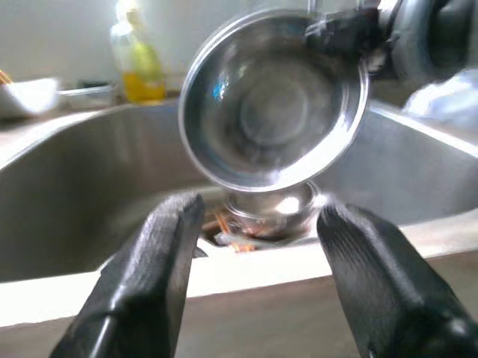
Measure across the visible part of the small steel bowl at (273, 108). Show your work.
Actual size: about 13.6 cm
Opposite edges: (204, 45), (331, 162)
Size in the image = sqrt((331 - 204)^2 + (162 - 45)^2) = 173 px
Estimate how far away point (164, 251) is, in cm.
6.6
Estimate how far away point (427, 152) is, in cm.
31.7
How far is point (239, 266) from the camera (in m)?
0.14
